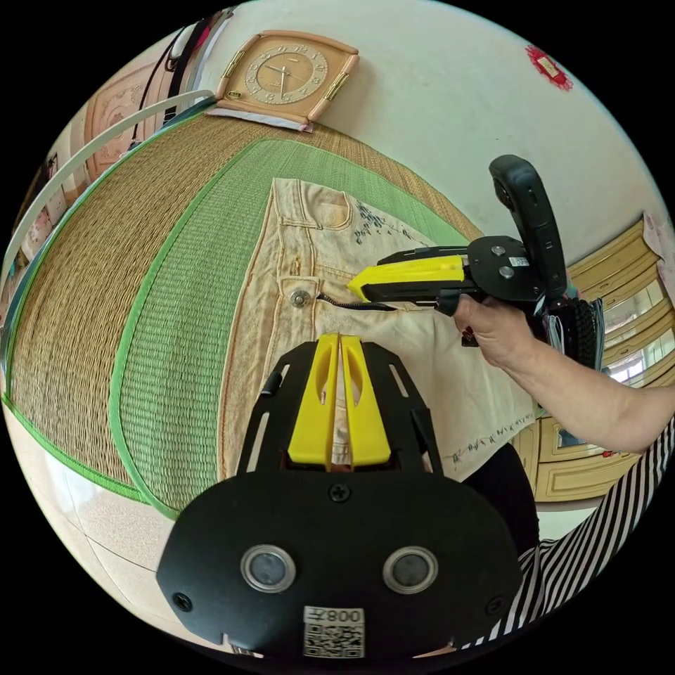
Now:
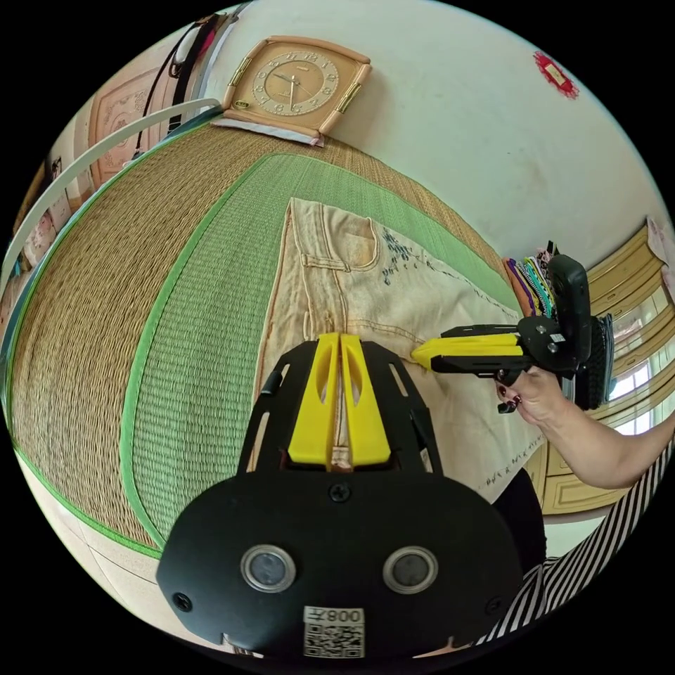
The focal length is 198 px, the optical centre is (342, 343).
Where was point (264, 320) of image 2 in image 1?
[246, 272]
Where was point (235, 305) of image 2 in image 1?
[222, 260]
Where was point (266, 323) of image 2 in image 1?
[247, 274]
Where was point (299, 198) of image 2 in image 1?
[282, 177]
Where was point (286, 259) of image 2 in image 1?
[269, 226]
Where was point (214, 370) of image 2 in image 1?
[200, 311]
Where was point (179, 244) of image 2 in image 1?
[176, 215]
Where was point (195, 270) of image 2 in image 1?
[189, 234]
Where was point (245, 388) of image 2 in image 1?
[226, 326]
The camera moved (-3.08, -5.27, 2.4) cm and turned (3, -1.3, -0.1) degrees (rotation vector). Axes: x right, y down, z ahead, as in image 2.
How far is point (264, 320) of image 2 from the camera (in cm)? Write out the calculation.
In image 1: (246, 272)
Lens distortion: too large to triangulate
Depth ≈ 21.1 cm
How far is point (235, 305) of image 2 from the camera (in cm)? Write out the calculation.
In image 1: (222, 260)
Lens distortion: too large to triangulate
Depth ≈ 20.2 cm
